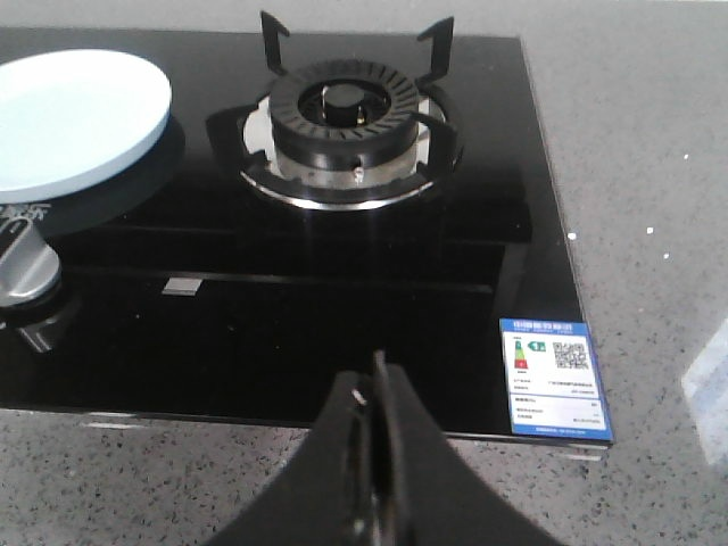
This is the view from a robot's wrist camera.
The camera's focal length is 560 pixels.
1. The spot at x=620, y=329 vs the spot at x=453, y=114, which is nearer the lens?
The spot at x=620, y=329.
2. distance from camera to the energy label seen at x=551, y=375 in centimeters?
28.1 centimeters.
3. depth of the spot at x=135, y=263
Measure in centimeters.
34.1 centimeters.
4. camera distance: the spot at x=579, y=81 less than the spot at x=530, y=201?
No.
5. what is distance of the spot at x=410, y=216 to the camera
Measure in centimeters.
36.3 centimeters.
6. distance from camera to the spot at x=553, y=121 in centimeters?
44.7 centimeters.
7. How far is the energy label seen at x=551, y=375 located from the spot at x=135, y=263 in centimeters?
24.5 centimeters.
8. How far is the spot at x=453, y=114 from the spot at x=410, y=216 in centimeters?
11.9 centimeters.
